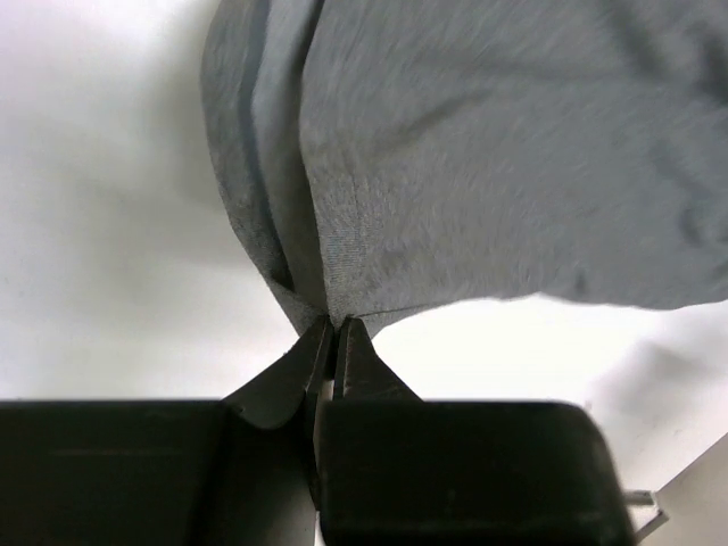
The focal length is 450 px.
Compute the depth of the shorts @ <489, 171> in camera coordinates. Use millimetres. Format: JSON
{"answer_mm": 273}

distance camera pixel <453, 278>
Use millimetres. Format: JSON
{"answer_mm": 300}

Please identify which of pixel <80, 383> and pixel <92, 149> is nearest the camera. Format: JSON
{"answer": "pixel <92, 149>"}

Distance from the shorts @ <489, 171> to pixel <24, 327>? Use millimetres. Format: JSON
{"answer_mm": 276}

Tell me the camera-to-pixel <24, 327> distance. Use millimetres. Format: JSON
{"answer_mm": 233}

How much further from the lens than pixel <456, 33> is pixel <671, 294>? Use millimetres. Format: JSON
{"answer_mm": 165}

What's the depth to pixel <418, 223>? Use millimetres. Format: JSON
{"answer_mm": 269}

